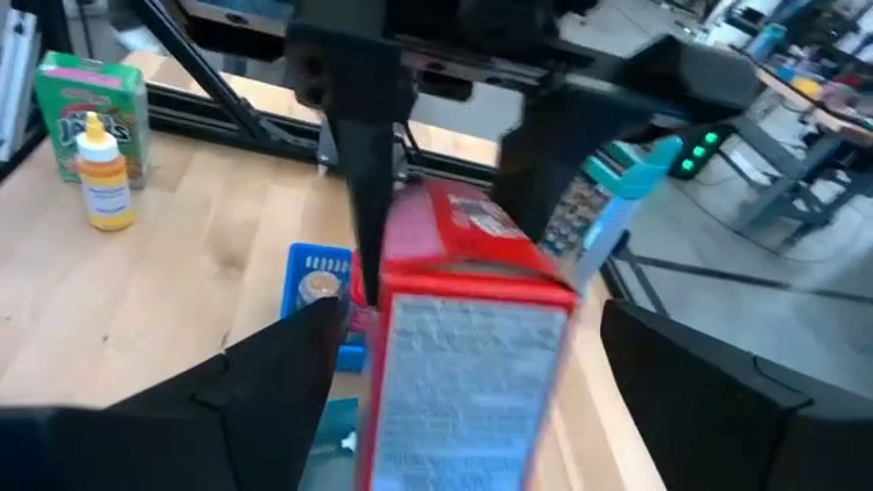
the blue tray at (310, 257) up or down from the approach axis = Down
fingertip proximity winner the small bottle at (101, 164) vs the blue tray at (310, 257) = The blue tray
